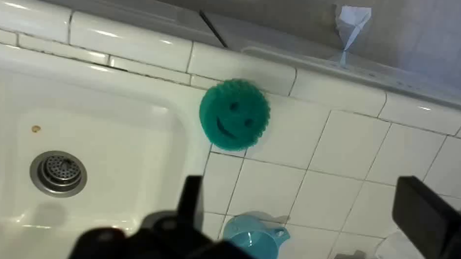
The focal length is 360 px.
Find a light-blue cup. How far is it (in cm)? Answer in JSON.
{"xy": [259, 240], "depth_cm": 59.1}
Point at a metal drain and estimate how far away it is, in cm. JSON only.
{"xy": [57, 169], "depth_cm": 75.1}
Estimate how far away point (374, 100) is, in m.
0.580
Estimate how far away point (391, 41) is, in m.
1.376
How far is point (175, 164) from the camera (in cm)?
65.4
